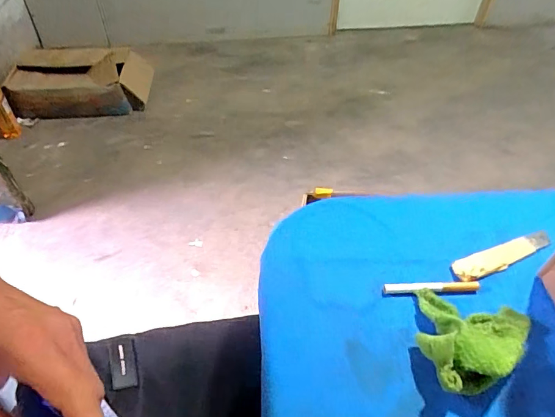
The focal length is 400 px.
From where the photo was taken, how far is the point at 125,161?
4.878 ft

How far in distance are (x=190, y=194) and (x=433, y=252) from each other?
1.023 metres

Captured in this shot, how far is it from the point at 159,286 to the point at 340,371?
0.883m

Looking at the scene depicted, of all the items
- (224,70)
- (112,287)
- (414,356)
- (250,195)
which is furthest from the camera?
(224,70)

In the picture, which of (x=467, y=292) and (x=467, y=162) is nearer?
(x=467, y=292)

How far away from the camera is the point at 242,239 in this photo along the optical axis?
122.5 cm

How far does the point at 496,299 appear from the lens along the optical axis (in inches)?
14.71

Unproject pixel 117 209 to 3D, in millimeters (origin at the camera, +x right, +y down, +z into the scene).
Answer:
(-542, 3, 1297)

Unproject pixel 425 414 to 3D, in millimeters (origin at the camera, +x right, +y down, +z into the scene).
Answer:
(111, 155, 310)

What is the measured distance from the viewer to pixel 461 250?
408 millimetres

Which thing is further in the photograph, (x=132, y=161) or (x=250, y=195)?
(x=132, y=161)

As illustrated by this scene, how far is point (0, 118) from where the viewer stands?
4.893 feet

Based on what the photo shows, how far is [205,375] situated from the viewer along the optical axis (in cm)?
41.6

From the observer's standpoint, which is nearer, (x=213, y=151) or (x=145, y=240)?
(x=145, y=240)

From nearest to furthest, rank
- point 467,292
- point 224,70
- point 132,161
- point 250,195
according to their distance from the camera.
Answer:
point 467,292
point 250,195
point 132,161
point 224,70

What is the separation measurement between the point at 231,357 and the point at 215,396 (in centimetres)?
4.2

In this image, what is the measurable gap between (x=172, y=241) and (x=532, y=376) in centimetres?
102.9

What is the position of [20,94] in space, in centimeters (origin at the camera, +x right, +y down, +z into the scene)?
(-112.5, -49.9, 163.9)

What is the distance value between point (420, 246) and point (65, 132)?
1.566 metres

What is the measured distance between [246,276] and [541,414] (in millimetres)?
839

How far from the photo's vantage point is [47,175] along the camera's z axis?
57.93 inches

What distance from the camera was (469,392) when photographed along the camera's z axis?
0.316 metres

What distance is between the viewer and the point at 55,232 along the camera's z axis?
1.206 meters
